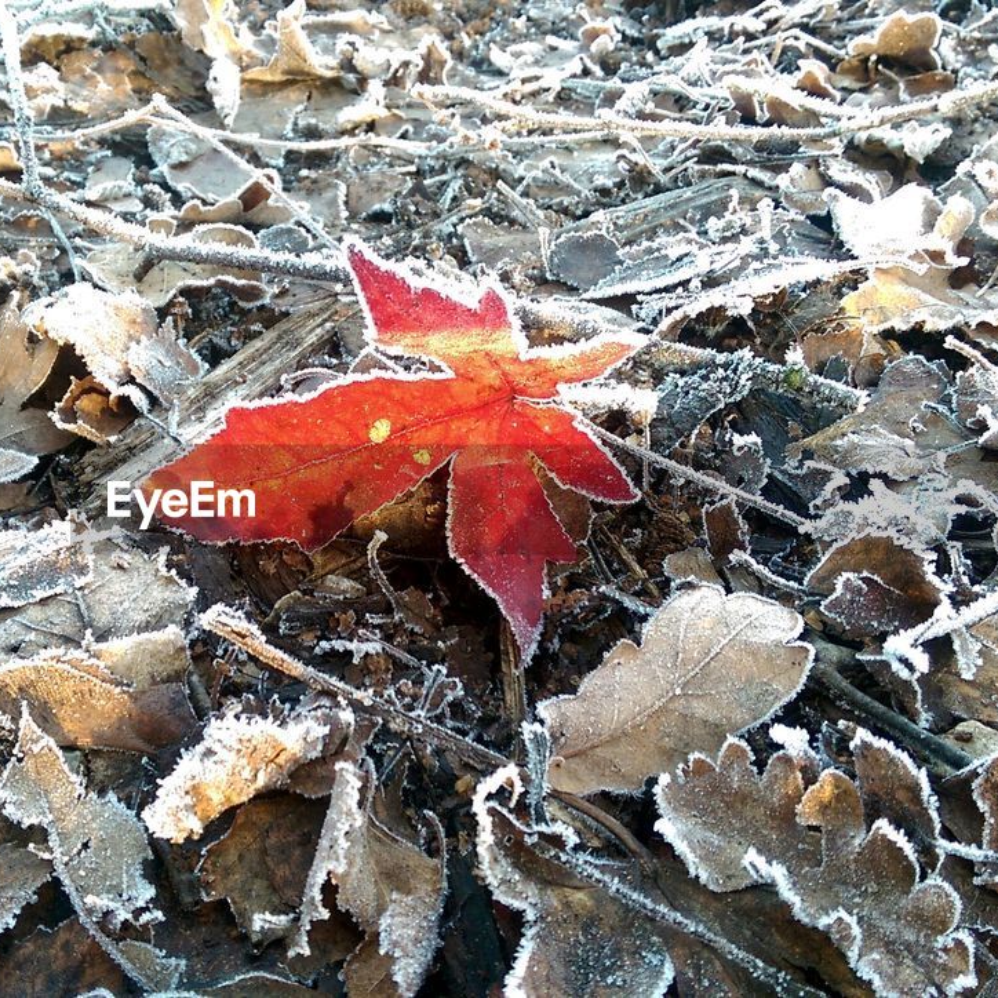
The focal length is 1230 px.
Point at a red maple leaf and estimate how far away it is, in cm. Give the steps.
Pixel: (422, 437)
Opposite edges: (146, 480), (585, 430)
Size in pixels = √((585 - 146)² + (480 - 430)²) = 442 px
Physical size ≈ 7.5 cm
Distance from the camera = focal length · physical size / size in pixels = 1230 · 7.5 / 442 = 20.9 cm
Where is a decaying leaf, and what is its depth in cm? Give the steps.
Pixel: (676, 688)
Opposite edges: (549, 772), (800, 618)
Size in pixels = √((800 - 549)² + (772 - 618)²) = 294 px
Physical size ≈ 4.8 cm
Distance from the camera = focal length · physical size / size in pixels = 1230 · 4.8 / 294 = 20.1 cm
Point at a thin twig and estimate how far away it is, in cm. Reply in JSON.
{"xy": [736, 134], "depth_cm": 29.3}
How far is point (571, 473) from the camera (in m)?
0.213
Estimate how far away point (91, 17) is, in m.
0.368
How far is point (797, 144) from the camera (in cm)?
30.6
